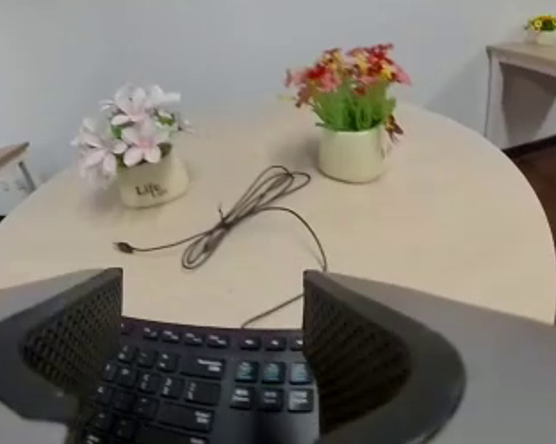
Checking: how far is the spot at pixel x=150, y=104 from my camera right now? Depth: 32.4 cm.
Checking: how far is the spot at pixel x=147, y=298 from my camera right now? Depth: 27.8 cm.
Checking: how far is the spot at pixel x=280, y=52 from my camera right now? Depth: 107.4 cm.
Checking: how far is the spot at pixel x=9, y=25 from my camera right now? Depth: 73.1 cm.
Checking: how far is the spot at pixel x=401, y=40 from my camera right now? Depth: 108.7 cm.
